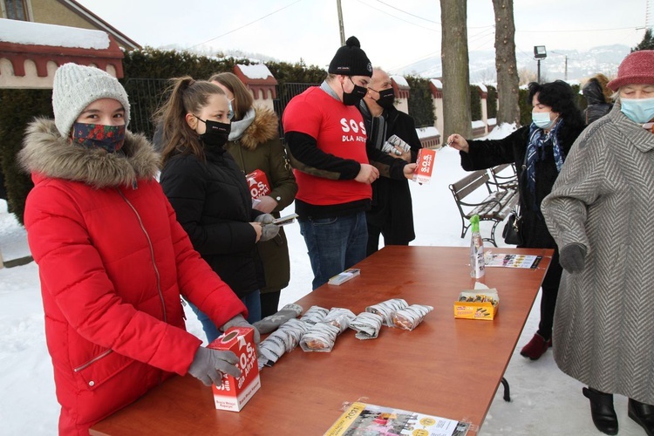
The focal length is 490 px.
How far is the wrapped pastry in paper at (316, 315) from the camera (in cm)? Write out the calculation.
Opposite edges: (299, 319), (329, 310)
Actual span ≈ 12.6 cm
Span in pixels = √((329 − 299)² + (319 − 310)²) = 31 px
Distance = focal length × actual span ÷ span in pixels = 490 × 12.6 ÷ 31 = 199.2 cm
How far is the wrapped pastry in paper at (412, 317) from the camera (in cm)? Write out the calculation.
Opposite edges: (390, 326), (433, 308)
Actual span ≈ 17.8 cm
Span in pixels = √((433 − 390)² + (326 − 308)²) = 47 px
Distance = focal length × actual span ÷ span in pixels = 490 × 17.8 ÷ 47 = 185.6 cm
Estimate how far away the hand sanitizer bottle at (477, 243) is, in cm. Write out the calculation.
Opposite edges: (477, 214), (477, 281)
Actual span ≈ 32.2 cm
Span in pixels = 281 − 214 = 67 px
Distance = focal length × actual span ÷ span in pixels = 490 × 32.2 ÷ 67 = 235.5 cm
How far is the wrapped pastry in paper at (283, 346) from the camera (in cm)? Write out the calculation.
Opposite edges: (258, 362), (307, 323)
Actual span ≈ 22.5 cm
Span in pixels = √((307 − 258)² + (362 − 323)²) = 63 px
Distance = focal length × actual span ÷ span in pixels = 490 × 22.5 ÷ 63 = 175.0 cm
